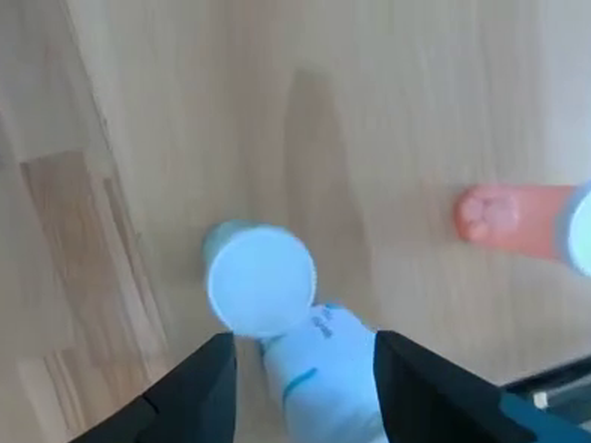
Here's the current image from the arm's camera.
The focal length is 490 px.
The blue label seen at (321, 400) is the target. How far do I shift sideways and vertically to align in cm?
right 0.3 cm and down 1.6 cm
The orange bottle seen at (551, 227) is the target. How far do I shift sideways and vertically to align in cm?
right 7.1 cm and up 1.8 cm
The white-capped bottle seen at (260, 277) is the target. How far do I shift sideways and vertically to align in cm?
left 1.2 cm and up 1.3 cm
